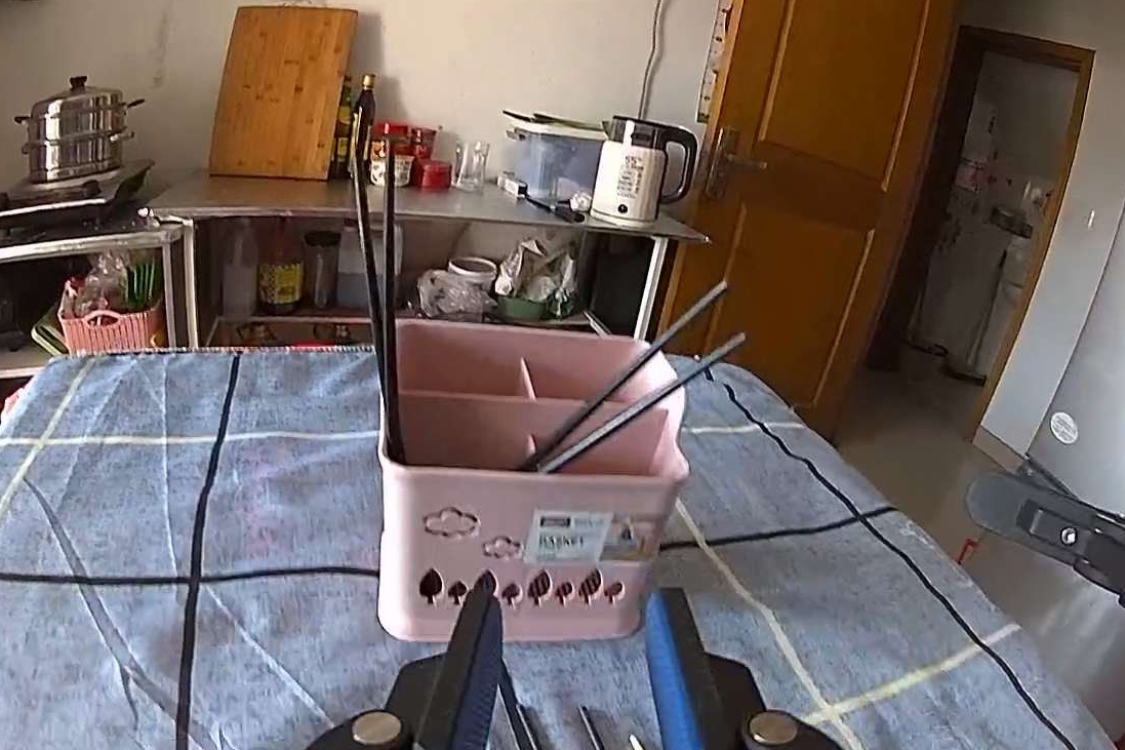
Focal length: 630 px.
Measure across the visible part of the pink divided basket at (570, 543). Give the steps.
Actual size ~ 16.8 cm
Opposite edges: (532, 640), (534, 329)
Apparent size = sqrt((534 - 532)**2 + (640 - 329)**2) = 311 px
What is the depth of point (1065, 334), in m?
2.062
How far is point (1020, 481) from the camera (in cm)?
16.3
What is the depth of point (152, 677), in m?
0.243
